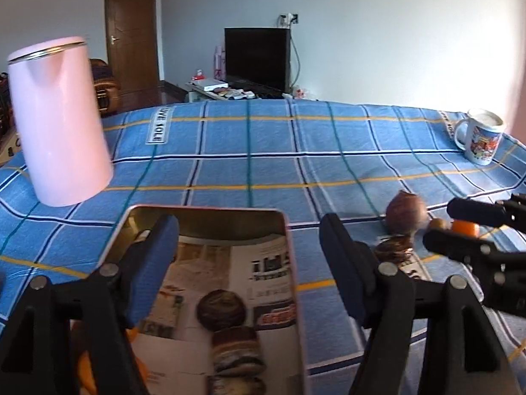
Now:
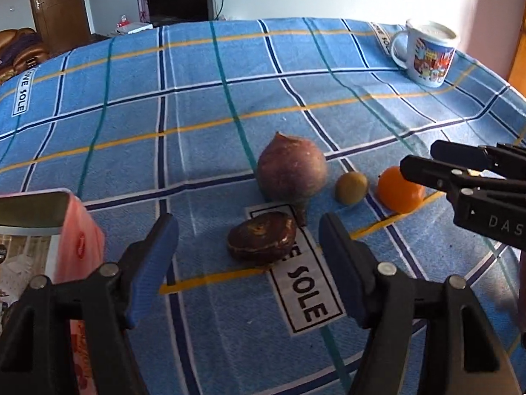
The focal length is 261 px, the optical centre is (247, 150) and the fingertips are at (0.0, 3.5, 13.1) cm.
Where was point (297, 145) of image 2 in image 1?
[415, 197]
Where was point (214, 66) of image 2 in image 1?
[333, 140]
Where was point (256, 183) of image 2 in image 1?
[380, 223]
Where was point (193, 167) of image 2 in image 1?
[337, 210]
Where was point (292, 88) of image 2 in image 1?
[389, 163]
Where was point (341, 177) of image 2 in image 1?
[430, 221]
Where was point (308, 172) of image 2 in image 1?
[420, 213]
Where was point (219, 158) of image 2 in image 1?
[353, 206]
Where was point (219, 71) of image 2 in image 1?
[337, 144]
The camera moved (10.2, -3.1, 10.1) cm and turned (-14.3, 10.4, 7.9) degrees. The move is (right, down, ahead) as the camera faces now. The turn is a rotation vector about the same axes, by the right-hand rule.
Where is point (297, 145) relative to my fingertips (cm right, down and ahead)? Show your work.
Same point in image 1: (415, 197)
Lens distortion: too large to triangulate
Depth by eye ≈ 16.4 cm
Right of the camera = (x − centre x) × depth / focal length = (297 − 247) × 16.4 / 261 = 3.1 cm
Down from the camera = (y − centre y) × depth / focal length = (145 − 150) × 16.4 / 261 = -0.3 cm
From the fingertips = (right, down, depth) − fingertips = (3.1, -0.3, 16.4) − (0.0, 3.5, 13.1) = (3.1, -3.8, 3.3) cm
Between the fingers? no
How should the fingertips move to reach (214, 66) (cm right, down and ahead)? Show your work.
Same point in image 1: (333, 140)
Lens distortion: too large to triangulate
Depth by eye ≈ 33.0 cm
Right of the camera ≈ -4.4 cm
Down from the camera ≈ -11.1 cm
From the fingertips = (right, down, depth) − fingertips = (-4.4, -11.1, 33.0) − (0.0, 3.5, 13.1) = (-4.4, -14.6, 19.9) cm
Between the fingers? no
